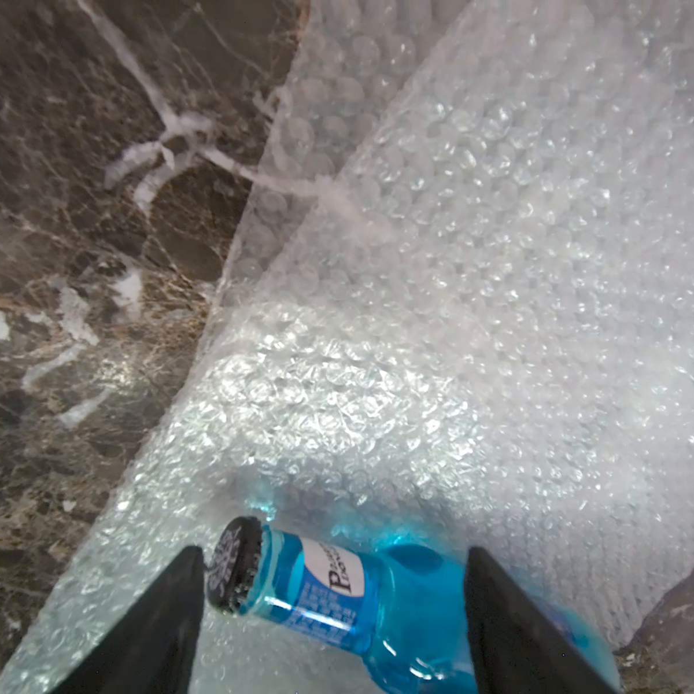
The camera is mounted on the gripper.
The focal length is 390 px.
For someone facing the lens head-on, which arm, right or left, would have to reach across their body to touch the dark cap at pixel (235, 562)?
(1) left
(2) right
(1) left

Suppose a fan blew on the pinched bubble wrap at pixel (528, 355) from the side that faces the centre of the picture. Which way would it get pushed, right or left?
(1) right
(2) left
(1) right

